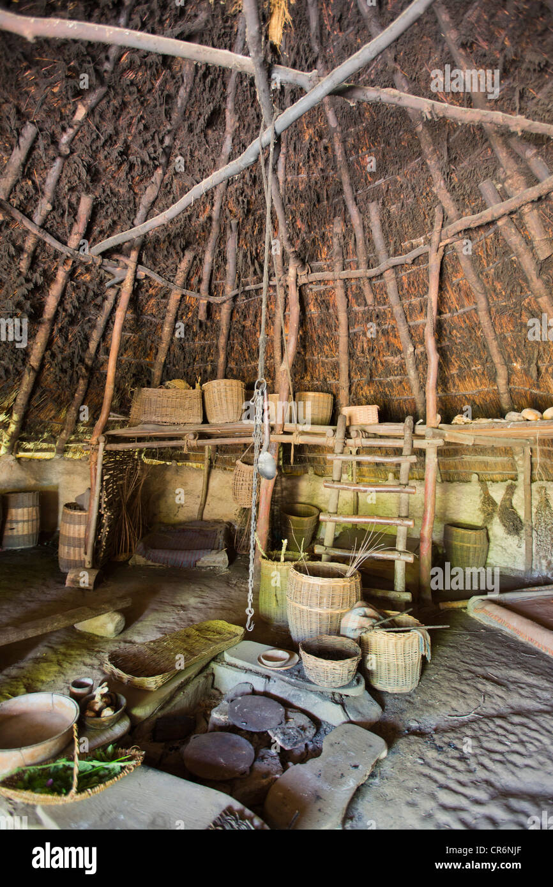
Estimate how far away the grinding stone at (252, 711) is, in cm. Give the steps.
Opposite edges: (227, 711), (285, 715)
Actual size ~ 37.9 cm
Size in pixels = sqrt((285 - 227)**2 + (715 - 711)**2) = 58 px
Focal length ~ 430 px
Depth = focal length * actual size / size in pixels = 430 * 37.9 / 58 = 281.0 cm
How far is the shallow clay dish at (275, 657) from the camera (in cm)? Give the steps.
Opposite edges: (257, 659), (299, 658)
Actual size ~ 31.2 cm
Size in pixels = sqrt((299 - 257)**2 + (659 - 658)**2) = 42 px
Depth = focal length * actual size / size in pixels = 430 * 31.2 / 42 = 319.4 cm
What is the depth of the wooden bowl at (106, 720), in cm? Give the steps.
Opposite edges: (80, 712), (125, 712)
Actual size ~ 25.6 cm
Size in pixels = 125 - 80 = 45 px
Depth = focal length * actual size / size in pixels = 430 * 25.6 / 45 = 244.6 cm
